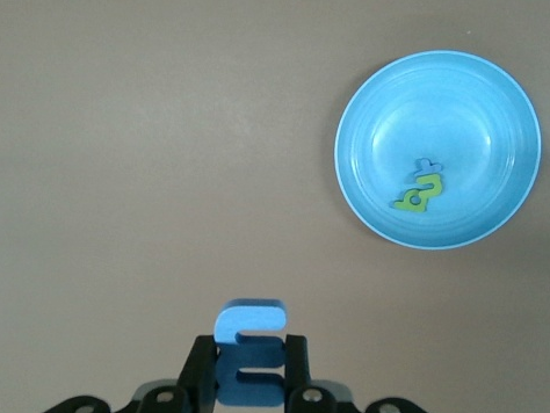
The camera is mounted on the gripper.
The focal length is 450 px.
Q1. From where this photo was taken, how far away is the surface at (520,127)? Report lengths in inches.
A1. 17.4 inches

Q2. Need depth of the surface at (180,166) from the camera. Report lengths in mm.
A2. 527 millimetres

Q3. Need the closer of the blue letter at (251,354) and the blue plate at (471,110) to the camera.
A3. The blue letter

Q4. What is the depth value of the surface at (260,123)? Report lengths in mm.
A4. 503 millimetres

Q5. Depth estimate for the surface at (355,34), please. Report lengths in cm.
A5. 47.1 centimetres

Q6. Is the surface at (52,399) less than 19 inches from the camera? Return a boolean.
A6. False

